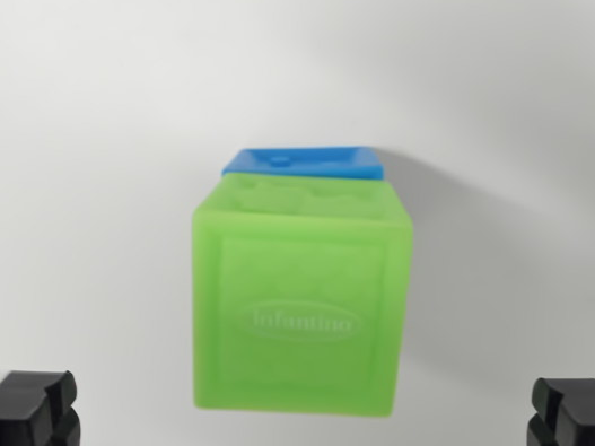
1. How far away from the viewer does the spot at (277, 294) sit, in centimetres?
The spot at (277, 294) sits about 14.0 centimeters away.
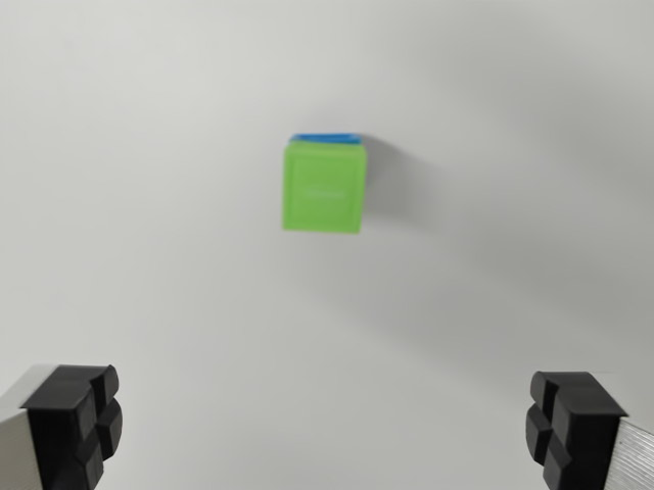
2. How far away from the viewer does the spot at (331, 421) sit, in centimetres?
The spot at (331, 421) sits about 51.3 centimeters away.
